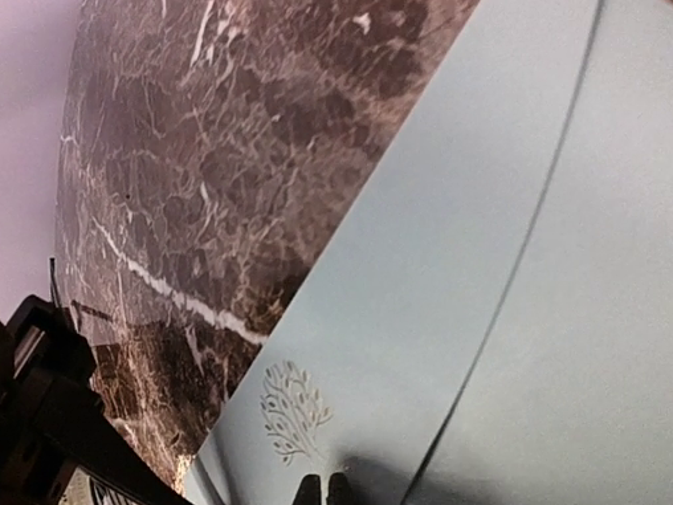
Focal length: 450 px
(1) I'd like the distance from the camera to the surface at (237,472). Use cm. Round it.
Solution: 13 centimetres.
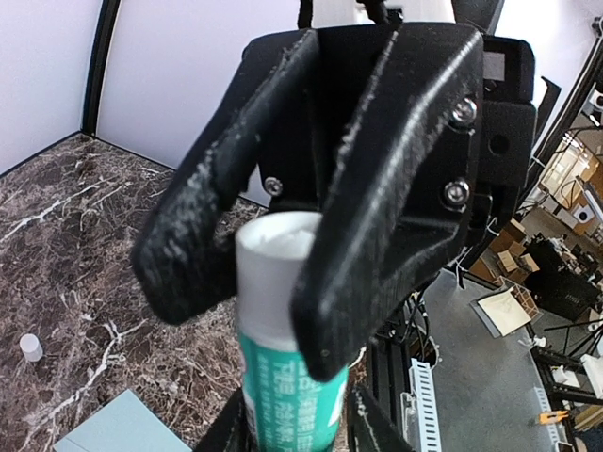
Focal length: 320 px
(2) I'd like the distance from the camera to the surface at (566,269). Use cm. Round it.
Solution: 240 centimetres.
